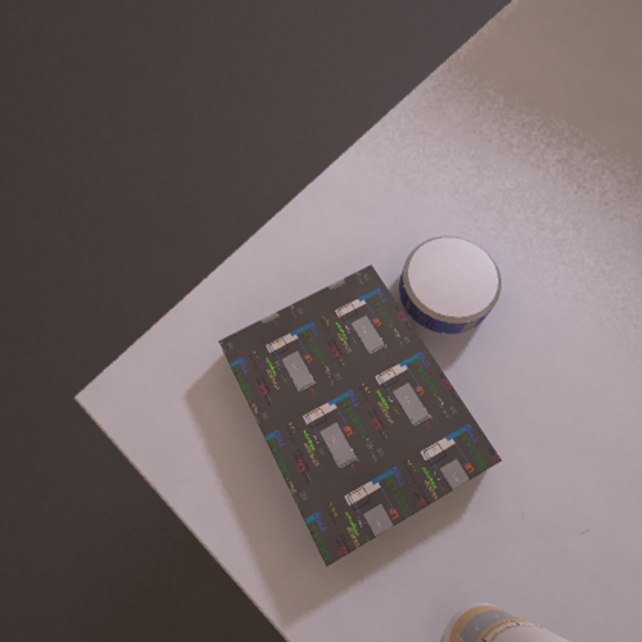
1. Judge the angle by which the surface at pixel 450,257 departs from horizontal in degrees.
0
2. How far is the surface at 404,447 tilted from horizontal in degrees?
0
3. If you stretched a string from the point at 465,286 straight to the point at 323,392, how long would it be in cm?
15
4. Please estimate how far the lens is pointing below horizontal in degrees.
69
